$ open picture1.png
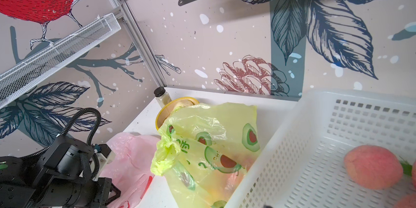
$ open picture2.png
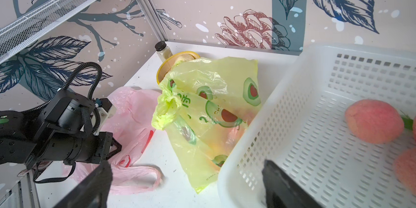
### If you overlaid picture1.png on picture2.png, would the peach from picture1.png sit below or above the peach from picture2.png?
below

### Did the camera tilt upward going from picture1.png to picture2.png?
no

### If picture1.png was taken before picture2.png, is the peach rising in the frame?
yes

